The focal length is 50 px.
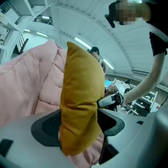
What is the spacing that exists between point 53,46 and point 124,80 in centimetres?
517.5

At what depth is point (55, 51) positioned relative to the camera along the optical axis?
0.331m

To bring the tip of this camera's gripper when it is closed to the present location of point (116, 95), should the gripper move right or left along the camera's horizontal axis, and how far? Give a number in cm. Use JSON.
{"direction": "right", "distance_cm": 12.9}

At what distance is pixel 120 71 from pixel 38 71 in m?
5.446

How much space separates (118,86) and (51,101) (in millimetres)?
419

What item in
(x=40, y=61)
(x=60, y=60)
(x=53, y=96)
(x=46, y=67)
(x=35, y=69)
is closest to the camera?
(x=35, y=69)

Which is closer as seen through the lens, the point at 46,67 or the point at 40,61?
the point at 40,61

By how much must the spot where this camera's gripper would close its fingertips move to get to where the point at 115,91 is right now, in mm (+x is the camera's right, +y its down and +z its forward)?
(135, -20, 83)

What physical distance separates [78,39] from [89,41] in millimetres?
760

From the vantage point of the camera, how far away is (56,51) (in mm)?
365

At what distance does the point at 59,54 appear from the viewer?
383 mm

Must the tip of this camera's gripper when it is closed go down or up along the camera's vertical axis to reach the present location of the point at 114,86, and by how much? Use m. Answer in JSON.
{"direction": "up", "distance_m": 0.044}

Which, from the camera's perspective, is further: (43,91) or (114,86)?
(43,91)

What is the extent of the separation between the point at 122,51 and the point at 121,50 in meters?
0.131

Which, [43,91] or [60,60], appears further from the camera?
[60,60]

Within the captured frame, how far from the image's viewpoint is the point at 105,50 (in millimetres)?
2754

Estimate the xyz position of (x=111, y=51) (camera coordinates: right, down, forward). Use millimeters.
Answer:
(1711, -2020, 2608)

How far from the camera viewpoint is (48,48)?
9.66 inches

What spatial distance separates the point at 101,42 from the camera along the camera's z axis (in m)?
2.328

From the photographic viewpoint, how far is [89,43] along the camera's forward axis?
283.8cm

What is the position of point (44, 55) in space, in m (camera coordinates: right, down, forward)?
(-0.227, -0.169, 0.217)

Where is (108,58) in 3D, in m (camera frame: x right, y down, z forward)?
(1.930, -1.967, 3.479)

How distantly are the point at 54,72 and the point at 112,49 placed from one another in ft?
10.999

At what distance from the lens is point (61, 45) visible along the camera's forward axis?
146.34 inches

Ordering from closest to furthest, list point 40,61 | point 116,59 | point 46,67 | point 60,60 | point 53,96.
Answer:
point 40,61, point 46,67, point 53,96, point 60,60, point 116,59

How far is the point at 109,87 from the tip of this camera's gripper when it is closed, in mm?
173

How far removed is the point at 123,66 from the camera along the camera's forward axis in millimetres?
3123
